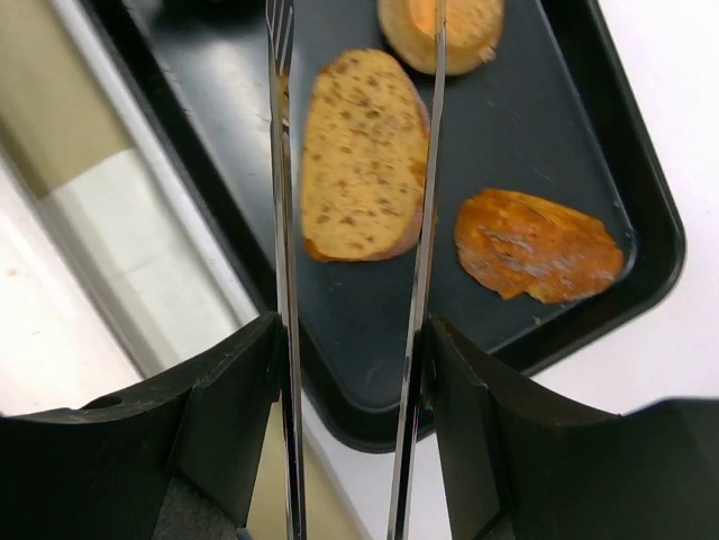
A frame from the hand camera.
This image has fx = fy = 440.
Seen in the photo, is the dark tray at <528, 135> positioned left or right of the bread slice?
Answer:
Right
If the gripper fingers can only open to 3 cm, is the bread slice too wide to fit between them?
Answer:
Yes
